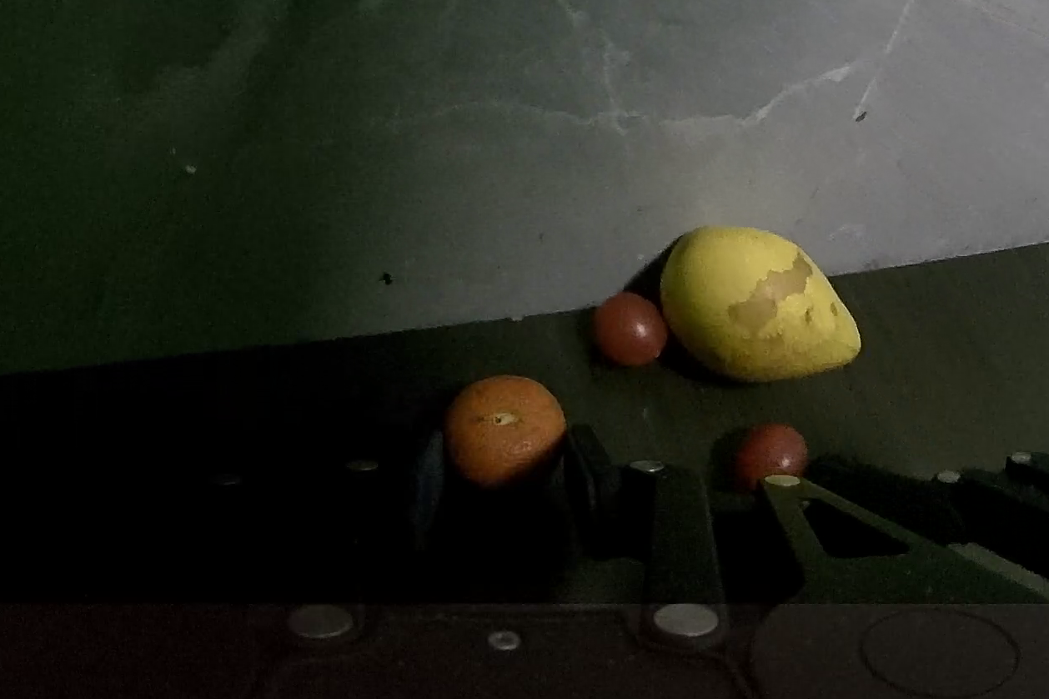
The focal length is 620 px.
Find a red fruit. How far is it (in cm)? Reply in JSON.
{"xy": [629, 324], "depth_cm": 19.8}
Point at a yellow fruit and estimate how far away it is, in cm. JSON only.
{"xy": [749, 305], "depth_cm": 17.4}
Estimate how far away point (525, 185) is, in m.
0.17
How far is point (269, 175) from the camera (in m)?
0.15
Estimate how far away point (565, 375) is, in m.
0.20
